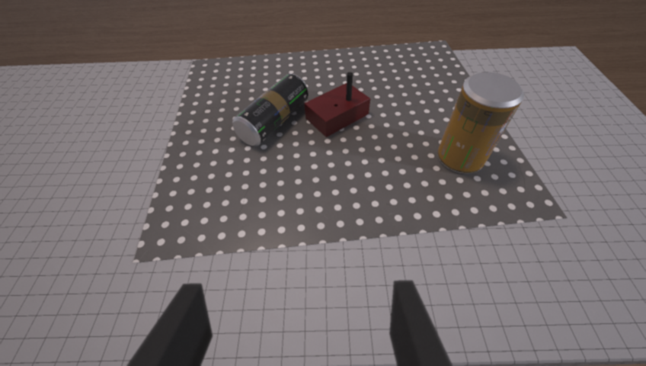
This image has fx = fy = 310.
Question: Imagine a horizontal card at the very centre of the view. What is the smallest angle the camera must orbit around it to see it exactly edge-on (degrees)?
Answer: 52 deg

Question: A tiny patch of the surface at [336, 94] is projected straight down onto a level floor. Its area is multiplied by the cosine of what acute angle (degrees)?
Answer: 0 deg

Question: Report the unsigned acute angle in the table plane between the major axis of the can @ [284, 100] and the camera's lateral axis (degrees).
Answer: 57 deg

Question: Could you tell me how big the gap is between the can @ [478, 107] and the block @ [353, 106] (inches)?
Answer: 5.0 inches

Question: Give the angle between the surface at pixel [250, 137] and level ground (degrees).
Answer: 90 deg

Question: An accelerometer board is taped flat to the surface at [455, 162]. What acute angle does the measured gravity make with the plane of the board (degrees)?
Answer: 0 deg

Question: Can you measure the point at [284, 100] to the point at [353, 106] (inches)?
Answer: 4.2 inches

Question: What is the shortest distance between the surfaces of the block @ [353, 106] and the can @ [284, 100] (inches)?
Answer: 0.5 inches

